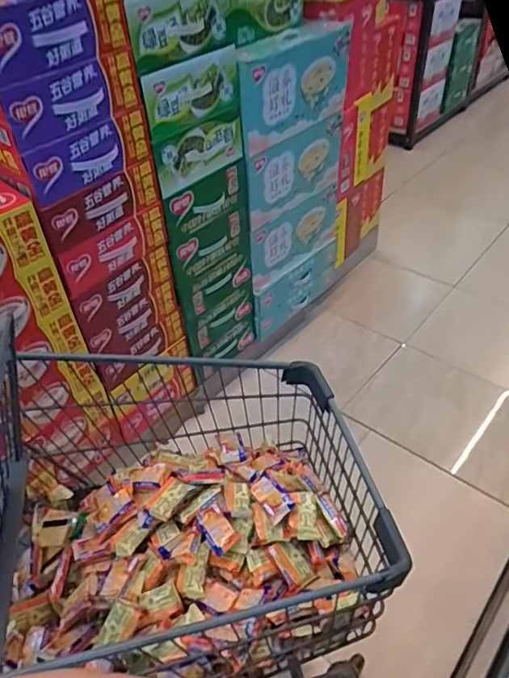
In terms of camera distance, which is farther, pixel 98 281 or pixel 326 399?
pixel 98 281

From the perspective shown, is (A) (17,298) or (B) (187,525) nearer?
(B) (187,525)

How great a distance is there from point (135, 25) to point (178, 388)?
3.027 feet

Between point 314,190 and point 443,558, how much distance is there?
114.2cm

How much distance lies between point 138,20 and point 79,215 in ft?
1.341

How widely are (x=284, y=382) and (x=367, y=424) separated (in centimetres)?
81.7

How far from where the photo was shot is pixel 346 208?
77.14 inches

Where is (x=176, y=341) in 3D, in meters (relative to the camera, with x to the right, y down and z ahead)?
(-0.217, 0.008, 1.435)

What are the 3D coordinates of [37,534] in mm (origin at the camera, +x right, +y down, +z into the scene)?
(-364, 329, 863)

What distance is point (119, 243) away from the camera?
3.748ft

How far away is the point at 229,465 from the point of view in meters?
0.868

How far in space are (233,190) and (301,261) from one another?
481 mm

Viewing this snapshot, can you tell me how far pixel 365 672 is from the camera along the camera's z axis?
107.8cm

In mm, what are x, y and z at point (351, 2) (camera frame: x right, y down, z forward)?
(298, -1034, 1577)

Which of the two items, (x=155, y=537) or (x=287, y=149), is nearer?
(x=155, y=537)

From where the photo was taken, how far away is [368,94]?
1858 mm

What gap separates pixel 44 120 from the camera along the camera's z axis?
2.983 ft

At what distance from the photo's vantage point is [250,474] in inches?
33.33

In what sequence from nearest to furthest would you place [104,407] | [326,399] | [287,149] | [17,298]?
[326,399] < [17,298] < [104,407] < [287,149]

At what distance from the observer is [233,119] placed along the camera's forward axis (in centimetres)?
130.1

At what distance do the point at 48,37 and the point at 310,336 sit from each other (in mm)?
1273

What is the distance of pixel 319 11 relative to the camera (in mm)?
1526

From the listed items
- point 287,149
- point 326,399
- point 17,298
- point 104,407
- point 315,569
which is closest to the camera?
point 315,569
